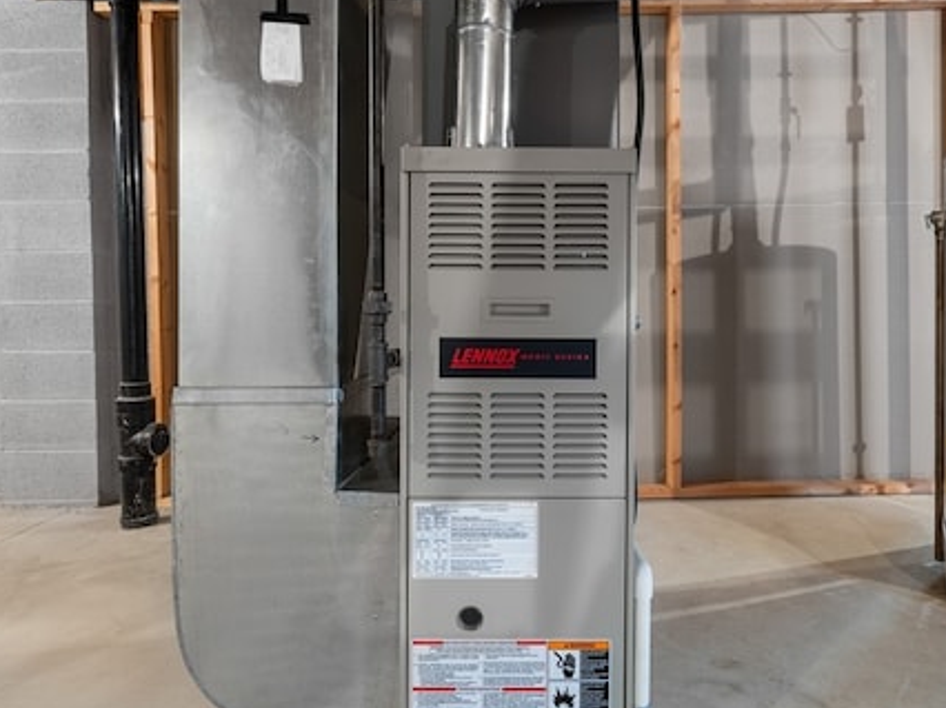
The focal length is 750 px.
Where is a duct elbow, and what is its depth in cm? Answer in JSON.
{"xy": [489, 41], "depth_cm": 146.2}
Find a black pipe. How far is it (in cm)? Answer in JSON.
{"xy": [132, 240], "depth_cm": 284.8}
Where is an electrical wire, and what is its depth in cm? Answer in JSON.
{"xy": [638, 76], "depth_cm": 155.5}
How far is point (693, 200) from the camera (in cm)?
298.6
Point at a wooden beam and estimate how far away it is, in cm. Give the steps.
Position in the image: (676, 247)
Edge pixels: (671, 487), (676, 3)
Size in the image = sqrt((676 - 671)**2 + (487 - 3)**2) = 484 px
Physical size ~ 188.6 cm
Depth = focal length * physical size / size in the image = 750 * 188.6 / 484 = 292.3 cm
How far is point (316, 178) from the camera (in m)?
1.520
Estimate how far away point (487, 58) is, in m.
1.461
